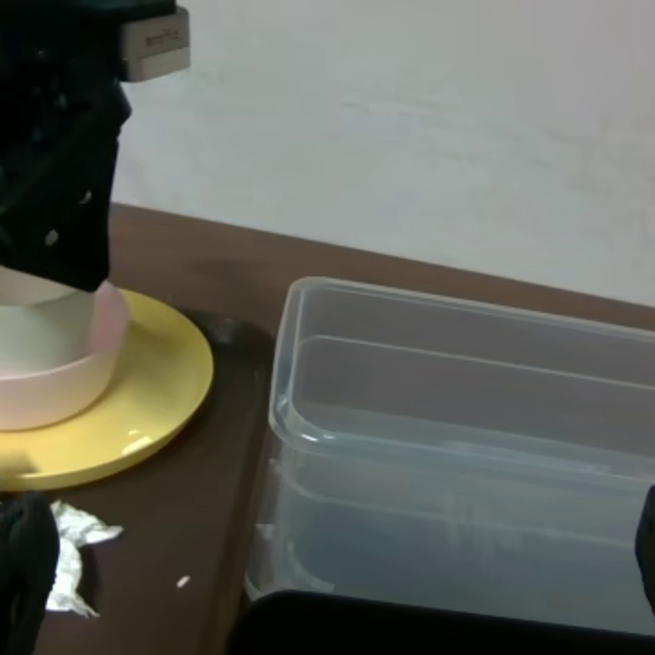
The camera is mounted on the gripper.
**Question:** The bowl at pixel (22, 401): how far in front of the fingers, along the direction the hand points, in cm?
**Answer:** Around 18.0 centimeters to go.

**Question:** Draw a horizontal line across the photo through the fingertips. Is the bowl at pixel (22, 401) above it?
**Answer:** Yes.

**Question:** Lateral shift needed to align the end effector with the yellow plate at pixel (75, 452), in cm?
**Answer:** It's 13.7 centimeters left.

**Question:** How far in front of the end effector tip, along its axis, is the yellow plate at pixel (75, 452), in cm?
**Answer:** Approximately 18.0 centimeters.

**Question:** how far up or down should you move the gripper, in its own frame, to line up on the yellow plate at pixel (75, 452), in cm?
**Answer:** The gripper should go 11.7 centimeters down.

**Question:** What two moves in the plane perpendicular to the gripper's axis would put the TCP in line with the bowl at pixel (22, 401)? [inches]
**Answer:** It's 6.2 inches left and 3.4 inches down.

